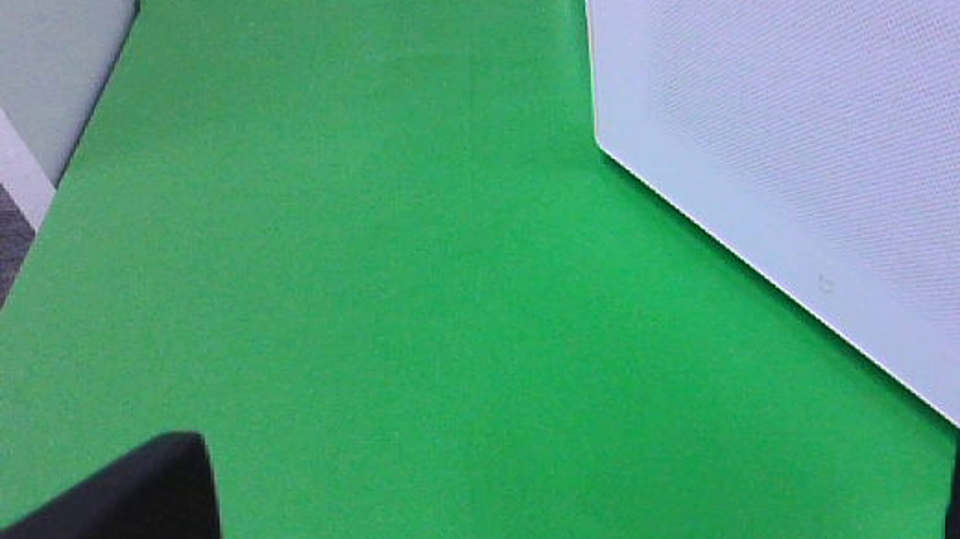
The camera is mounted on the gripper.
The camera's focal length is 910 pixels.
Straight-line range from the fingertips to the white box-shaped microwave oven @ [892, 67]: 268 millimeters.
